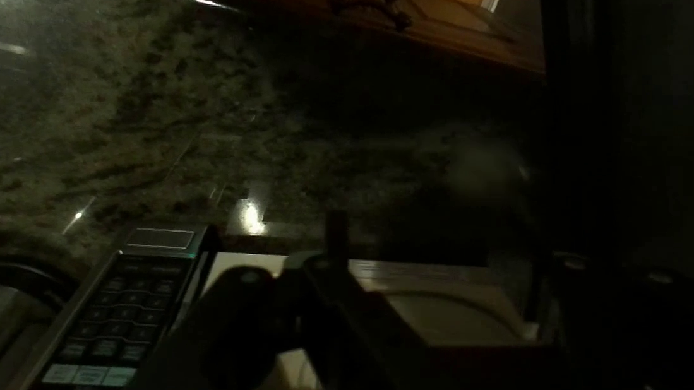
[INFO] camera proximity point x=202, y=226 vs point x=370, y=53: point x=370, y=53
[INFO] point x=273, y=211 camera distance: 20.0 inches
[INFO] distance from camera to point x=358, y=275: 19.2 inches
[INFO] est. distance point x=479, y=223 to point x=370, y=53: 8.9 inches
[INFO] point x=224, y=118 distance from viewpoint: 17.8 inches
[INFO] depth at point x=76, y=132: 18.0 inches
[INFO] point x=479, y=223 distance from viewpoint: 20.5 inches
[INFO] 3D dist point x=76, y=132 to point x=273, y=211: 8.4 inches
